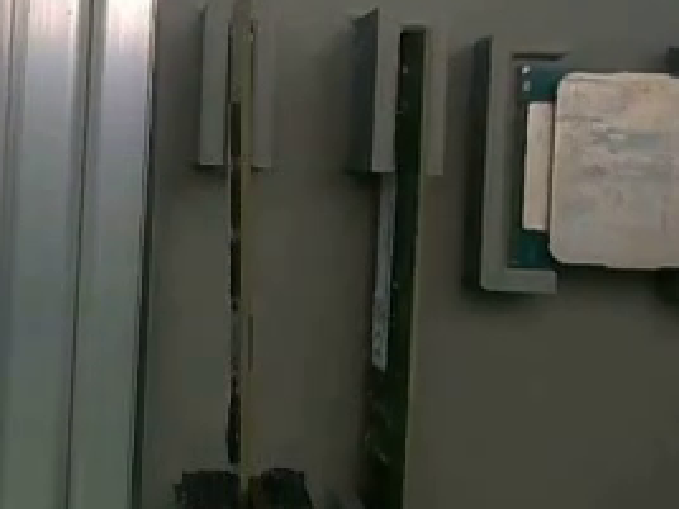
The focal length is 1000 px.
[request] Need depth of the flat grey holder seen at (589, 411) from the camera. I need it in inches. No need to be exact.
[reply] 10 inches
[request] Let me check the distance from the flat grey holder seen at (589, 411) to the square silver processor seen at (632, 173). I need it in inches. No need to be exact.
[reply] 2 inches
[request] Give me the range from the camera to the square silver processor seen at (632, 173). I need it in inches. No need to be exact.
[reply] 9 inches
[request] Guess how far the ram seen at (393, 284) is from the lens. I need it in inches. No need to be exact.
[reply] 9 inches
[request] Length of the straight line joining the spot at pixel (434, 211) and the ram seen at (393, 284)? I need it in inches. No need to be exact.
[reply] 1 inch
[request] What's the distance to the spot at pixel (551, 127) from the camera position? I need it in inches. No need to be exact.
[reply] 9 inches
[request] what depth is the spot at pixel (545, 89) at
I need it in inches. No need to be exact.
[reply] 9 inches
